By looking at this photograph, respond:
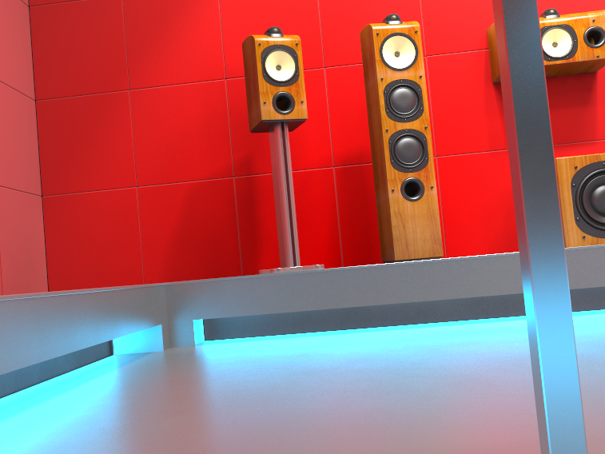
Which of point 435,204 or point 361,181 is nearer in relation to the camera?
point 435,204

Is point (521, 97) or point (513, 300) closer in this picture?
point (521, 97)

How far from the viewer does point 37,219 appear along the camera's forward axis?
3.50 meters

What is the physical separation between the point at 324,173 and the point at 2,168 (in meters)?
1.52

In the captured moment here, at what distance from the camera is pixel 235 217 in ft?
11.6

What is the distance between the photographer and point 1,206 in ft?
10.2

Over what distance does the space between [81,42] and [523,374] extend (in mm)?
2949

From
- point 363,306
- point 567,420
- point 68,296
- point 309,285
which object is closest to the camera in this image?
point 567,420

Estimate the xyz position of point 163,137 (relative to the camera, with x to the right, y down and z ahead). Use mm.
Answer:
(-705, -456, 3566)

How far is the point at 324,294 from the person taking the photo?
2694 mm

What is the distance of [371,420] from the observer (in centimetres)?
115

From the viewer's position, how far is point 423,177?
2.95 metres

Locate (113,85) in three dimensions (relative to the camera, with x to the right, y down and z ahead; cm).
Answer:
(-97, -72, 359)

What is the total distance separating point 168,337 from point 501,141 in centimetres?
187

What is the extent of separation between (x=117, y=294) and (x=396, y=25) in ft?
5.44

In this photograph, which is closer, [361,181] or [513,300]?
[513,300]

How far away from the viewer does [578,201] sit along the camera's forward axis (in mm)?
2838

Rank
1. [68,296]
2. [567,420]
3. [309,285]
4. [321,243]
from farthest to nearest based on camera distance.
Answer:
[321,243]
[309,285]
[68,296]
[567,420]

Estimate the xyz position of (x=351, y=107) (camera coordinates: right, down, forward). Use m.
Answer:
(0.24, -0.59, 3.53)

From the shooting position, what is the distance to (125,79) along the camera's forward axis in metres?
3.59

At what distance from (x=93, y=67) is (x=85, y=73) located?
47 mm

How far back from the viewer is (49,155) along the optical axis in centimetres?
359

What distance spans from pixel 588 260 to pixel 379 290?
77cm
